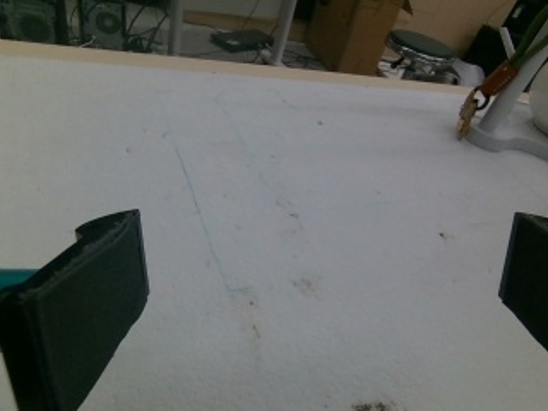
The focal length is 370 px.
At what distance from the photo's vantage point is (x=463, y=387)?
18.4 cm

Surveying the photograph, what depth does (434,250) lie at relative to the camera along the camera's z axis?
258 mm

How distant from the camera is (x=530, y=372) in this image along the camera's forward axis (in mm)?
200

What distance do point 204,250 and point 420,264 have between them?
5.55 inches

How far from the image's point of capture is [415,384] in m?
0.179

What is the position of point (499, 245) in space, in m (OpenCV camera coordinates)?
(0.175, 0.031, 0.282)

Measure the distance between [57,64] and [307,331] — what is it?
1.003 ft

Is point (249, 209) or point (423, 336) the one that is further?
point (249, 209)

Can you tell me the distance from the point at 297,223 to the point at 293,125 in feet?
0.426

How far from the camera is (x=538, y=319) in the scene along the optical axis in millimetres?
78

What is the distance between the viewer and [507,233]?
11.68 inches

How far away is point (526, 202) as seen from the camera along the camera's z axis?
0.344 m

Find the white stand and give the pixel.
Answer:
(524, 129)

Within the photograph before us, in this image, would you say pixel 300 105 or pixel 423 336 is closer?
pixel 423 336

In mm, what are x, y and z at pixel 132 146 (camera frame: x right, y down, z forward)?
(-98, -41, 263)

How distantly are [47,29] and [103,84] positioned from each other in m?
1.178

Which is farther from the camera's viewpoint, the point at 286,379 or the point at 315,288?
the point at 315,288

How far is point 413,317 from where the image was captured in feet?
0.686
